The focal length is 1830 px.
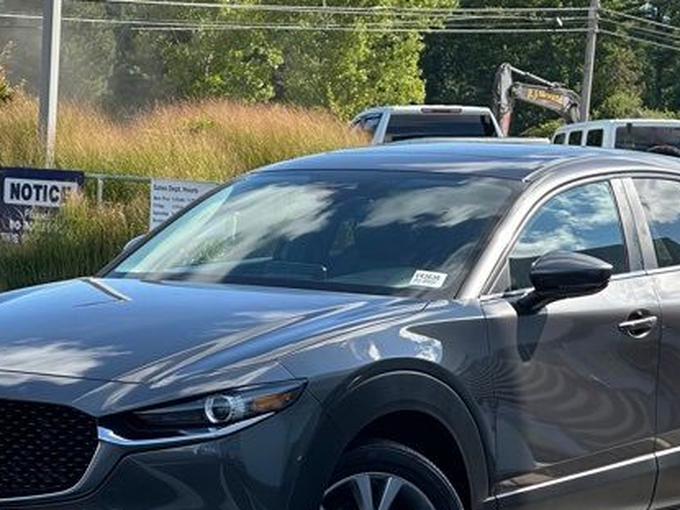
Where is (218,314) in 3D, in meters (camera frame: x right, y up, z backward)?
(-0.38, -0.18, -5.73)

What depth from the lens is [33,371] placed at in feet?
17.6

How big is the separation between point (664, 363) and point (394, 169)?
4.03ft

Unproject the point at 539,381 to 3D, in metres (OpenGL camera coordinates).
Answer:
(0.67, -0.42, -6.16)

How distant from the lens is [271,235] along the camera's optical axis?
660 cm

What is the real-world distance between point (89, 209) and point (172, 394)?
14.2 m

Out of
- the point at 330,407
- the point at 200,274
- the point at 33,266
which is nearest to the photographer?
the point at 330,407

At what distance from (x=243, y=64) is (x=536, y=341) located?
74.3 metres

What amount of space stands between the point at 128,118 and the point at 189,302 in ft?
54.2

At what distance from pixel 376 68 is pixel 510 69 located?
3762 cm

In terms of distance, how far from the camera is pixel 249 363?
5.31m

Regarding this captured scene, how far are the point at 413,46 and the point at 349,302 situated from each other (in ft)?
236

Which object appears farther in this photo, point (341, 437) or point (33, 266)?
point (33, 266)

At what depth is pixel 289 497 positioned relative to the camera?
525 cm

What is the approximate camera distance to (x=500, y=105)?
127 feet

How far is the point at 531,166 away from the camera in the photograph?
6.81 m

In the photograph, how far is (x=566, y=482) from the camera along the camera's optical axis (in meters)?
6.25

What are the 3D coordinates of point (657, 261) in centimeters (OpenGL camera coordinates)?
(122, -3, -700)

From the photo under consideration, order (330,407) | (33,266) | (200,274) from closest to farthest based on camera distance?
(330,407) < (200,274) < (33,266)

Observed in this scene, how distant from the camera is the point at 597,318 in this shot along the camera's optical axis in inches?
255

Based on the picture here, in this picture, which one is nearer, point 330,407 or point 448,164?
point 330,407

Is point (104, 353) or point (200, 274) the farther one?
point (200, 274)

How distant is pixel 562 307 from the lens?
20.9 ft
